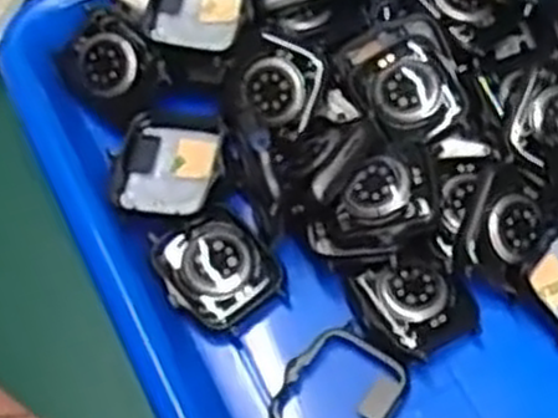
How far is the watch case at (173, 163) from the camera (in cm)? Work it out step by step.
Endpoints: (113, 168), (222, 168)
Actual span ~ 4.0 cm
Apparent span = 222 - 113 = 109 px
Focal length ~ 970 px
Distance from the camera = focal length * actual span / apparent span = 970 * 4.0 / 109 = 35.6 cm
